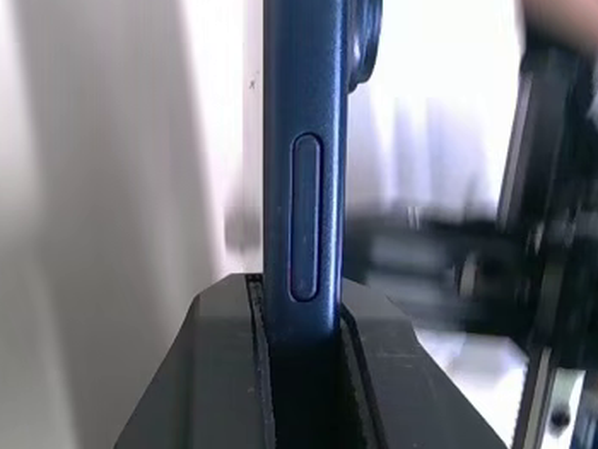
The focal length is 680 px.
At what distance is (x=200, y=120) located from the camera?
16.0 cm

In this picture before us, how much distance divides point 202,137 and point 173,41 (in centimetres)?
2.3

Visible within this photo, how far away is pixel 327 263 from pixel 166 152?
0.082 meters

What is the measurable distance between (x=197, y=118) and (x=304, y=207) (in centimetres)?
9.0

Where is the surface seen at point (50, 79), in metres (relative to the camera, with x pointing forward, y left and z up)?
(0.121, 0.046, 0.027)

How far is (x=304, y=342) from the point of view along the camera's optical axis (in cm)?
7.6

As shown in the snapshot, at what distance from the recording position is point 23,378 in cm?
11.2

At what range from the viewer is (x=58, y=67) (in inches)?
4.82

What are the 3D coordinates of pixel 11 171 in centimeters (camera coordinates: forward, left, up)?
(11.1, 4.9, 0.9)

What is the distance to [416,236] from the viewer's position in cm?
17.7

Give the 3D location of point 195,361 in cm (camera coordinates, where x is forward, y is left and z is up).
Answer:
(7.1, 1.1, -1.5)

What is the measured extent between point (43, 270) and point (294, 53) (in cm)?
6.8

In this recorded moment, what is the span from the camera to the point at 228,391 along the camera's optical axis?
67 millimetres

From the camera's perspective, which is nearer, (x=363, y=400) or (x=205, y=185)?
(x=363, y=400)

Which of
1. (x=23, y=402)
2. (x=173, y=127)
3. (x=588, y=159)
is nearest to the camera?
(x=23, y=402)

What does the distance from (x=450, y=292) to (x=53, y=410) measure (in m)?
0.107

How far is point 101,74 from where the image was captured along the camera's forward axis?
132 mm

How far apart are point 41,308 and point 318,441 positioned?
0.063m

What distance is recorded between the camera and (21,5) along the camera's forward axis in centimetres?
11.5

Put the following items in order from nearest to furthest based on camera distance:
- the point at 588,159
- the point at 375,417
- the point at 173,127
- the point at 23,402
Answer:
the point at 375,417, the point at 23,402, the point at 173,127, the point at 588,159

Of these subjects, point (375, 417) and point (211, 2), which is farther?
point (211, 2)

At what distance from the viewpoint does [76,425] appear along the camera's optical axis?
0.405 ft

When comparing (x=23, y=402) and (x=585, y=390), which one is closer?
(x=23, y=402)
